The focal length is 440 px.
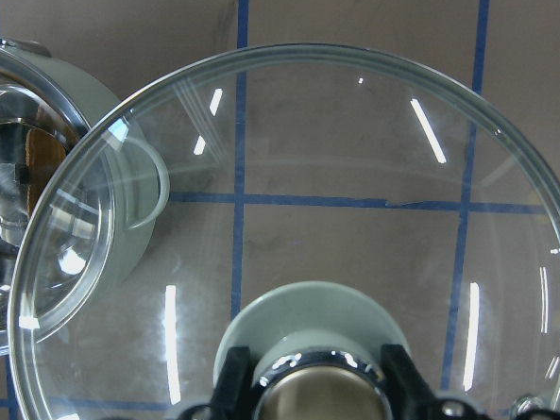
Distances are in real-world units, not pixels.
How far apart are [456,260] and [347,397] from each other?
1.221 feet

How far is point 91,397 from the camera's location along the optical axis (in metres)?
0.37

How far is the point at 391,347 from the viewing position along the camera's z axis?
0.488 feet

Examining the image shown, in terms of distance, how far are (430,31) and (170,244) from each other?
323 millimetres

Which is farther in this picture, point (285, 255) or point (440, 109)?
point (285, 255)

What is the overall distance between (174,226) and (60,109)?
0.460ft

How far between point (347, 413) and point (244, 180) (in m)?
0.33

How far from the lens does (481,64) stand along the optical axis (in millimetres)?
430

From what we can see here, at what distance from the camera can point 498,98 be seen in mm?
436

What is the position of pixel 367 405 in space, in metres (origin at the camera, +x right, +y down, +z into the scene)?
(0.024, 0.054, 0.120)

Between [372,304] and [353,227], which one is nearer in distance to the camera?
[372,304]

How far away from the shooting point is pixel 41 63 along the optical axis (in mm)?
314

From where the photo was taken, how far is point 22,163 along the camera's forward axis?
1.213ft

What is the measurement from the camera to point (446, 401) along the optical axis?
112 millimetres

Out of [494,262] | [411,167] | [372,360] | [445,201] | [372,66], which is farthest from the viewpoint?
[445,201]

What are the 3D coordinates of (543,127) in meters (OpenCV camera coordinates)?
(0.270, -0.084, 0.441)

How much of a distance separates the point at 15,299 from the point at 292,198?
30.2 cm

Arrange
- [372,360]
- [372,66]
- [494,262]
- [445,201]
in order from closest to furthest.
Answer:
[372,360] < [372,66] < [494,262] < [445,201]

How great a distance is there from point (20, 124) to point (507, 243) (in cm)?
43.5

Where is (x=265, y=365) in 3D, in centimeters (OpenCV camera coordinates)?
(-0.4, 4.5, 12.7)

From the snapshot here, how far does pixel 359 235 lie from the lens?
458 millimetres

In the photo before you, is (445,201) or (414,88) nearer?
(414,88)

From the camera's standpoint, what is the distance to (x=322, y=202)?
0.45 m
